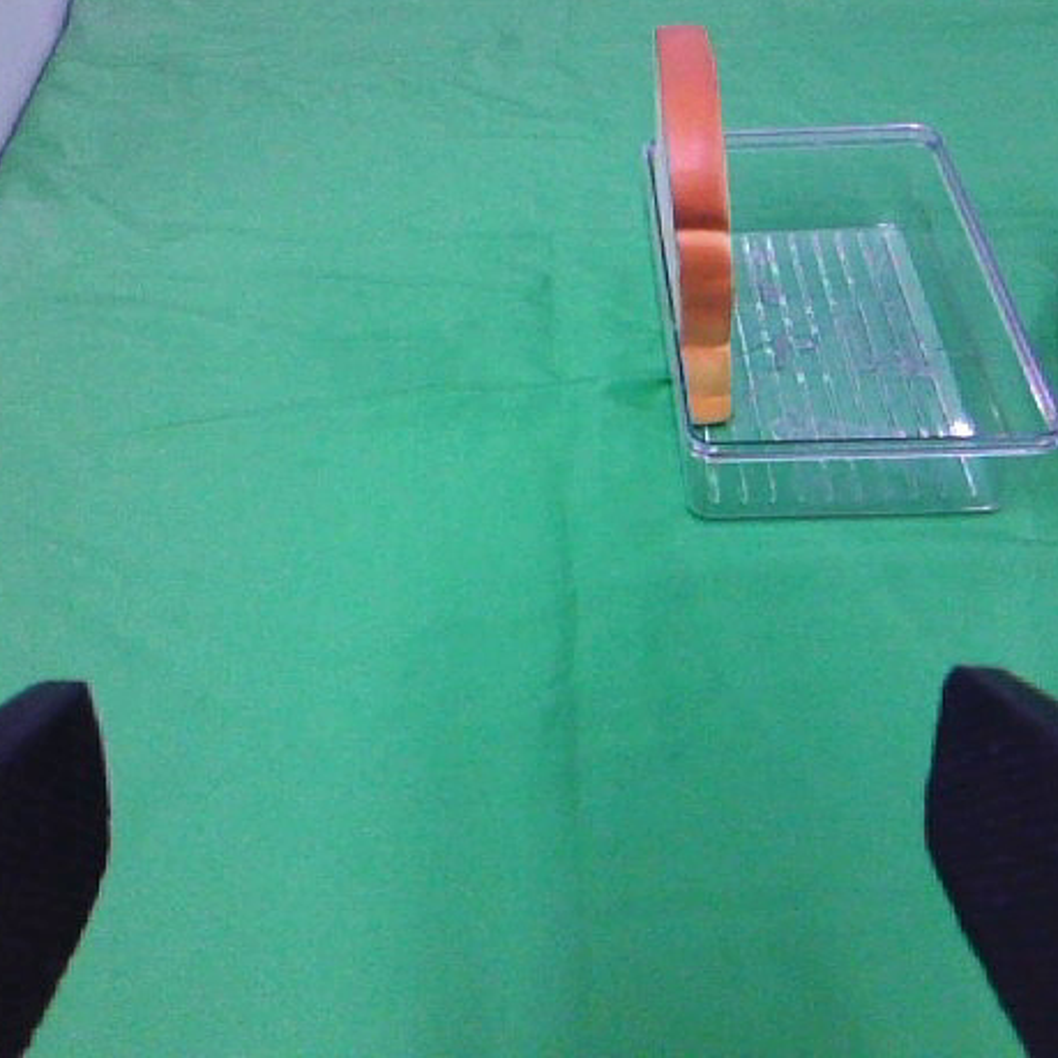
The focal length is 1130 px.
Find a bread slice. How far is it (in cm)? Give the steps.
Location: (690, 111)
Edge pixels: (681, 25), (712, 423)
Apparent size = √((712 - 681)² + (423 - 25)²) = 399 px
True size ≈ 15.2 cm
Depth = focal length · true size / apparent size = 1130 · 15.2 / 399 = 43.0 cm
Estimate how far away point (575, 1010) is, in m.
0.334
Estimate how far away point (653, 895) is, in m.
0.354
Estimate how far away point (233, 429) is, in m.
0.484
